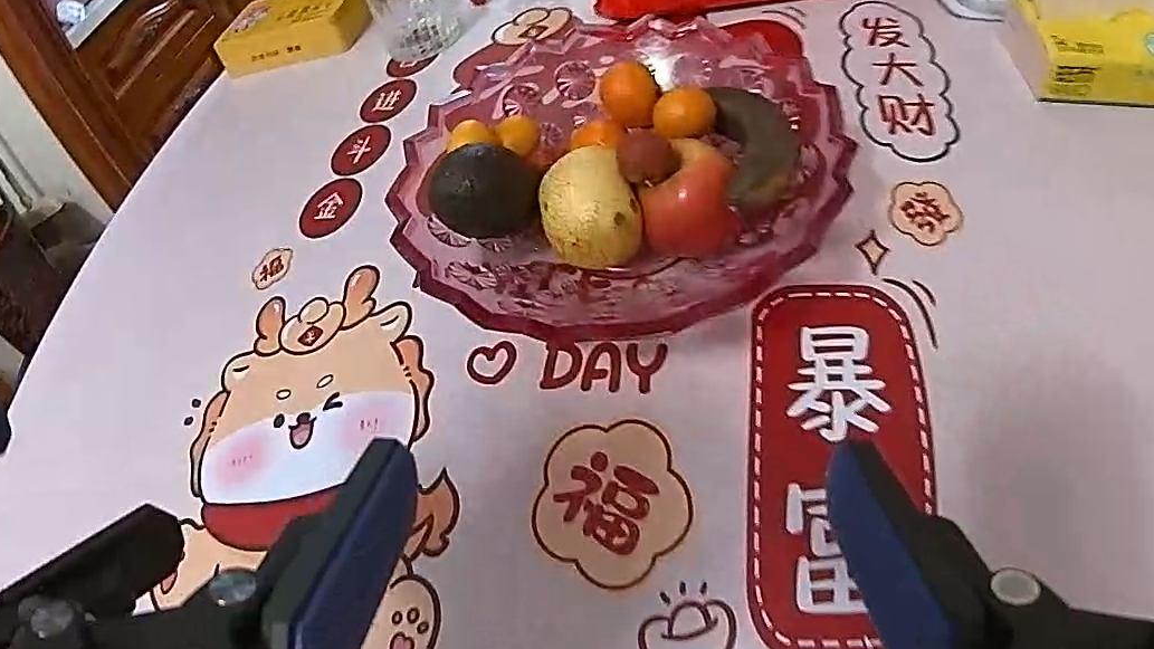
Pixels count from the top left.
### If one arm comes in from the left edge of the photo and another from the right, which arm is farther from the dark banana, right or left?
left

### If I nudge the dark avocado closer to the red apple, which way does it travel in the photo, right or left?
right

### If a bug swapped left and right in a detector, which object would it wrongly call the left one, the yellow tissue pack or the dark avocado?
the yellow tissue pack

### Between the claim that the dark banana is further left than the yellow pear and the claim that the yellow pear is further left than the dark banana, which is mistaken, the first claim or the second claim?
the first claim

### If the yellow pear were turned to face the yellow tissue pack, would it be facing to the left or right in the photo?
right

